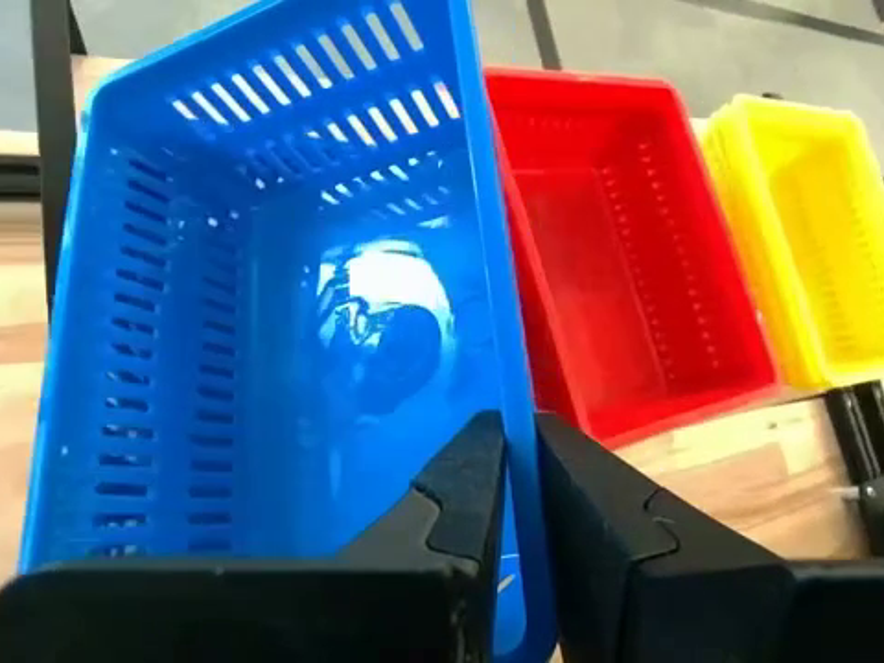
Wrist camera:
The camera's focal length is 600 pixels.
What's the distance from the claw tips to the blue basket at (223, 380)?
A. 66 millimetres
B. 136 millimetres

B

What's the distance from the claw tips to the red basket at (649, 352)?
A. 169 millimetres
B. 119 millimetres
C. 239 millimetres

C

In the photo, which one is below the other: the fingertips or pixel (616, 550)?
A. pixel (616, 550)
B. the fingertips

A

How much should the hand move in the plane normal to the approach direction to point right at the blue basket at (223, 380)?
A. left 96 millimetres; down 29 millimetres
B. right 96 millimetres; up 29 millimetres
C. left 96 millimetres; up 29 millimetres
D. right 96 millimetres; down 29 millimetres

A

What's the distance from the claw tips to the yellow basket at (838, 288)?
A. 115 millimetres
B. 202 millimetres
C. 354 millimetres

C

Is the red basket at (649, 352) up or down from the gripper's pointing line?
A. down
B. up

A

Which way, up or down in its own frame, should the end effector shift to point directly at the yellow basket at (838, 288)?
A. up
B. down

B

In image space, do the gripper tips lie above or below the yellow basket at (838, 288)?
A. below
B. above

A

